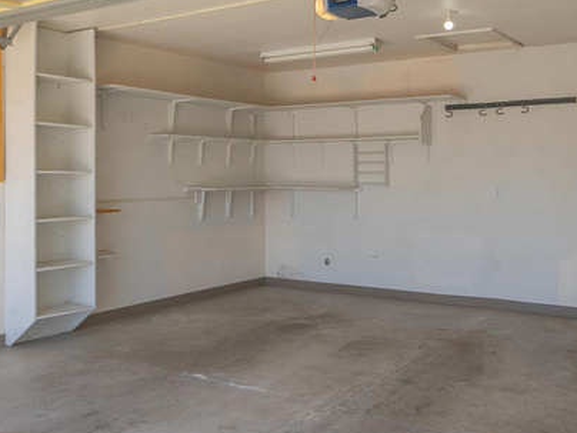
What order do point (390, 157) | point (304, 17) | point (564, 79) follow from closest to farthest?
point (304, 17)
point (564, 79)
point (390, 157)

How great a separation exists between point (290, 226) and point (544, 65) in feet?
11.5

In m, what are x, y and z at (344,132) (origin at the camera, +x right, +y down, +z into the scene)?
(0.69, -1.00, 7.29)

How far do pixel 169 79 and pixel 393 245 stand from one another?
9.89 feet

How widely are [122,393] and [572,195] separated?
433 cm

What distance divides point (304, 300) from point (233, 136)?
208 cm

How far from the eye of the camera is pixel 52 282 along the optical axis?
18.6 ft

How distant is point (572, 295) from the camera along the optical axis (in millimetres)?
5904

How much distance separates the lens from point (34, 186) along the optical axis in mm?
5093

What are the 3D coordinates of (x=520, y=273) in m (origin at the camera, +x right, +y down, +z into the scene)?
(2.35, 0.56, 6.17)

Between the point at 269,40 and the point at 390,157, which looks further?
the point at 390,157

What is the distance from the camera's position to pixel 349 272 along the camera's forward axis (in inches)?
290

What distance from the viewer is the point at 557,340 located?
5142 mm

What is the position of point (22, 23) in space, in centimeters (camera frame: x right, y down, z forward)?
(-200, -148, 490)

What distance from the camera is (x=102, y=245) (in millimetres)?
6090

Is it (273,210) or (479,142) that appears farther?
(273,210)

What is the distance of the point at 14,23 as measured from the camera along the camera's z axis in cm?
483

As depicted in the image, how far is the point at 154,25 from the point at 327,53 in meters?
1.64

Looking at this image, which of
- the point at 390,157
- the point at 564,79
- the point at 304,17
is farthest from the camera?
the point at 390,157

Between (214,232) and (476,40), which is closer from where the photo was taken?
(476,40)

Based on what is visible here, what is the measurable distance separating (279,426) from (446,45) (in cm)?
402

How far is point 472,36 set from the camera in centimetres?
549

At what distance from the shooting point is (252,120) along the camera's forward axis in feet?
25.3
